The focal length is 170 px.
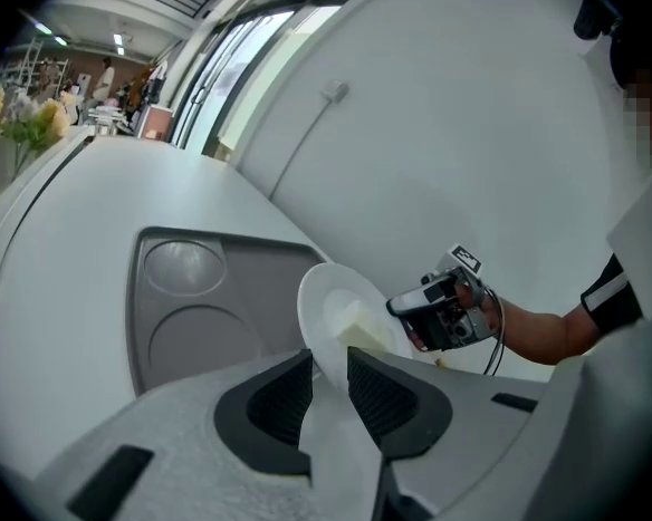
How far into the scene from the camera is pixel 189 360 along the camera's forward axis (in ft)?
0.32

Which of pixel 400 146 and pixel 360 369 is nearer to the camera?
pixel 360 369

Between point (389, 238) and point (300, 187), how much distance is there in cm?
38.5

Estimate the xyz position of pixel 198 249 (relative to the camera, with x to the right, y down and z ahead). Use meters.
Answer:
(-0.165, -0.016, 0.187)

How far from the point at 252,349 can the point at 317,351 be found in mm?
70

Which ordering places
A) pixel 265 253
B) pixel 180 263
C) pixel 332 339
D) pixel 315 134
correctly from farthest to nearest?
pixel 315 134 → pixel 265 253 → pixel 180 263 → pixel 332 339

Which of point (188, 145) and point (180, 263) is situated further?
point (188, 145)

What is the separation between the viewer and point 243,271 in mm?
218

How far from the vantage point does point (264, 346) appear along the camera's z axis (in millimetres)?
149

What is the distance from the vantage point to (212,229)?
0.27 m

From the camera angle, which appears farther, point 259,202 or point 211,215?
point 259,202

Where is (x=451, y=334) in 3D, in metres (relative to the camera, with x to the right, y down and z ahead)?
(0.184, 0.107, 0.201)

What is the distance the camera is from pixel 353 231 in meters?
0.57

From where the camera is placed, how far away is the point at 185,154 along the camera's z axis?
497 millimetres

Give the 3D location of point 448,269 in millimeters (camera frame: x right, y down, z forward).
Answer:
(193, 13, 233)

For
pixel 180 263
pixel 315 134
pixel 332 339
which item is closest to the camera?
pixel 332 339

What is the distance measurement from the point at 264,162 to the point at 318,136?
11.12 inches

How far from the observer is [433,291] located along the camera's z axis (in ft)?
0.67

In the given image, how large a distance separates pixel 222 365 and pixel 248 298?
8.6cm

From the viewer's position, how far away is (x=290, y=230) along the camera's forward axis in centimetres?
47.6

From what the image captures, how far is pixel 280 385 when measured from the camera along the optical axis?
7.0 centimetres

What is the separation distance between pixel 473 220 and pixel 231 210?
67.3cm

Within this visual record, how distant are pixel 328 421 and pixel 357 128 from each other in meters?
0.74
